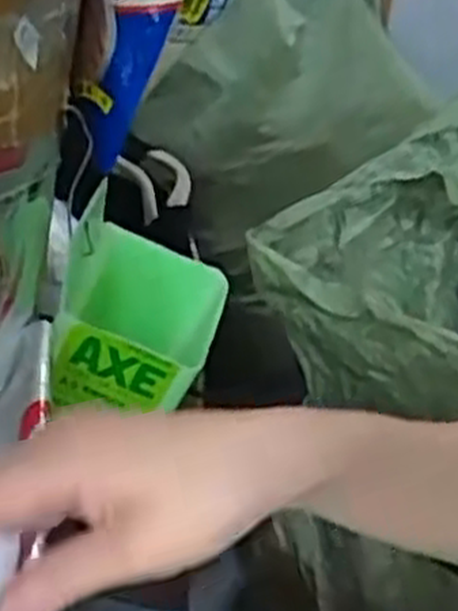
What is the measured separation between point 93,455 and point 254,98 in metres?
0.907

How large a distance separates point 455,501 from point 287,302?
0.258 meters

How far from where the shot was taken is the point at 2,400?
460 millimetres

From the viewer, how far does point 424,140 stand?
0.717m

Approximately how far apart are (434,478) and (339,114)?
2.967 ft

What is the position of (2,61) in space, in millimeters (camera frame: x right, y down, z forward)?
(-88, -95, 363)

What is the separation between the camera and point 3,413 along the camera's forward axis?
46.1cm

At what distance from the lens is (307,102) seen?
1177 millimetres

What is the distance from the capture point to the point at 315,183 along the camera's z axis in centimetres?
119.0

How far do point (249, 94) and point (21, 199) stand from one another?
2.547ft

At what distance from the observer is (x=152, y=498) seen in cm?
31.5

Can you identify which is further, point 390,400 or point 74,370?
point 390,400

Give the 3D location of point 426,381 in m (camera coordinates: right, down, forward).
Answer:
(0.120, 0.047, 0.587)

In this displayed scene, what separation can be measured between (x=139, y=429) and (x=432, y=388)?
300 millimetres

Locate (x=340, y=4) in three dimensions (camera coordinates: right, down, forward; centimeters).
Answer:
(13.9, -37.7, 121.0)

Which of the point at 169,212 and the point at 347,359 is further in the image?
the point at 169,212

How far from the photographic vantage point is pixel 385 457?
0.369 metres

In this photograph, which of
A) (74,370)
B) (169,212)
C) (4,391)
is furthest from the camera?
(169,212)

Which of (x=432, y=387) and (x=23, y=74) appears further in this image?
(x=432, y=387)

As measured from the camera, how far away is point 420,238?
30.43 inches

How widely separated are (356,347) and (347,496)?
0.261m

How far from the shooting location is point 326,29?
118.8 cm

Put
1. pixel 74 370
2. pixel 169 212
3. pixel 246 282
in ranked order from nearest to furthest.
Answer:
pixel 74 370, pixel 169 212, pixel 246 282
